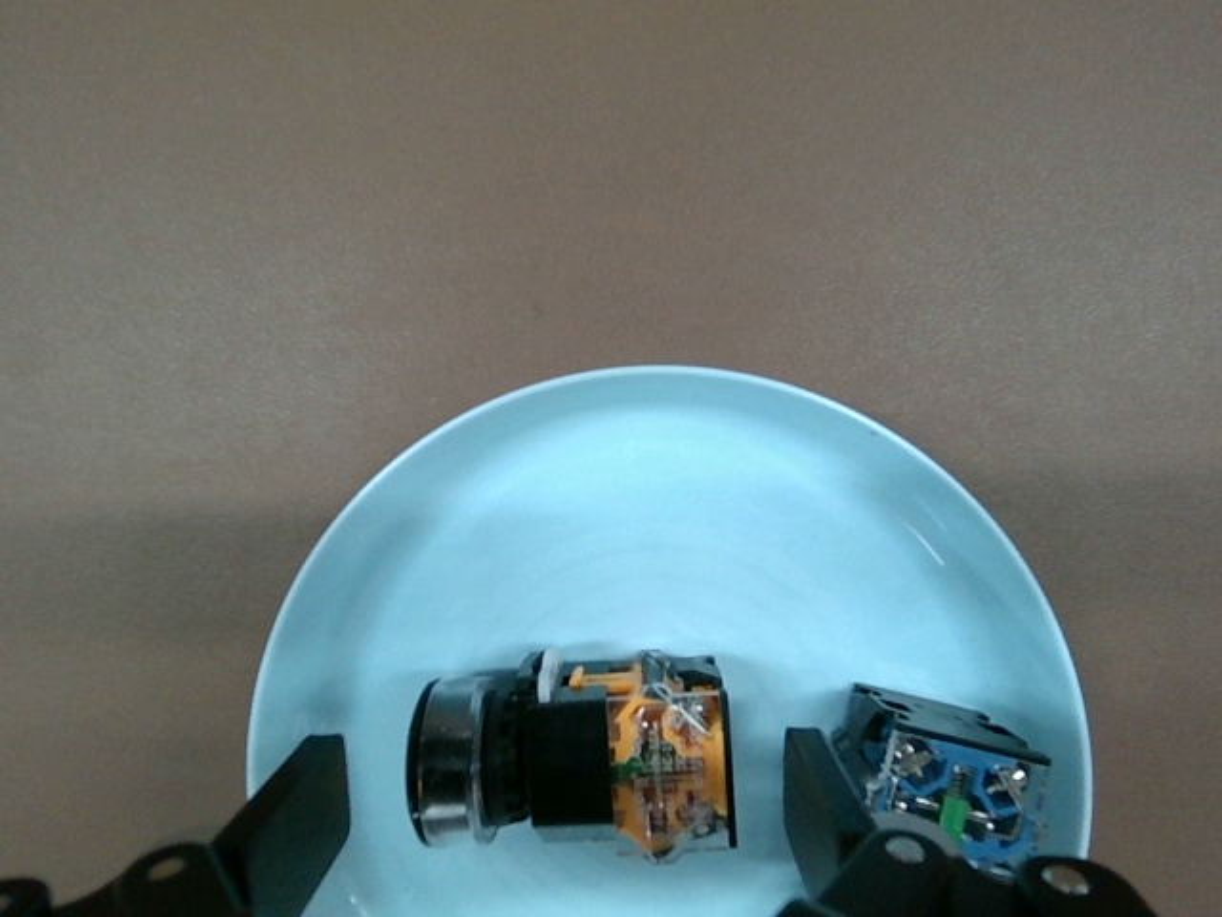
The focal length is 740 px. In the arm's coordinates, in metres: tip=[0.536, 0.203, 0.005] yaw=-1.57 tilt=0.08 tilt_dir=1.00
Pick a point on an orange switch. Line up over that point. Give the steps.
Orange switch: at (573, 776)
Spot straight below the gripper: (570, 747)
Error right in the image ≈ 0.003 m
Error up in the image ≈ 0.000 m
Image right, in the arm's axes = (cos(yaw), sin(yaw)) = (cos(-1.57), sin(-1.57)) = (0.001, -1.000)
Image up, in the arm's axes = (-sin(yaw), cos(yaw)) = (1.000, 0.001)
Move = error right × image right + error up × image up = 0.003 × (0.001, -1.000) + 0.000 × (1.000, 0.001) = (0.000, -0.003) m
Target = tip + move = (0.536, 0.203) + (0.000, -0.003) = (0.536, 0.200) m
Length of the move = √(0.000² + (-0.003)²) = 0.003 m
Lined up already (within 0.02 m)? 0.003 < 0.02, so yes
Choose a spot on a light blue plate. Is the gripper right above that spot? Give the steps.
Light blue plate: at (671, 497)
Spot straight below the gripper: (570, 747)
Error right in the image ≈ 0.024 m
Error up in the image ≈ 0.055 m
Image right, in the arm's axes = (cos(yaw), sin(yaw)) = (cos(-1.57), sin(-1.57)) = (0.001, -1.000)
Image up, in the arm's axes = (-sin(yaw), cos(yaw)) = (1.000, 0.001)
Move = error right × image right + error up × image up = 0.024 × (0.001, -1.000) + 0.055 × (1.000, 0.001) = (0.055, -0.024) m
Target = tip + move = (0.536, 0.203) + (0.055, -0.024) = (0.591, 0.179) m
Length of the move = √(0.055² + (-0.024)²) = 0.060 m
Lined up (within 0.02 m)? 0.060 ≥ 0.02, so no
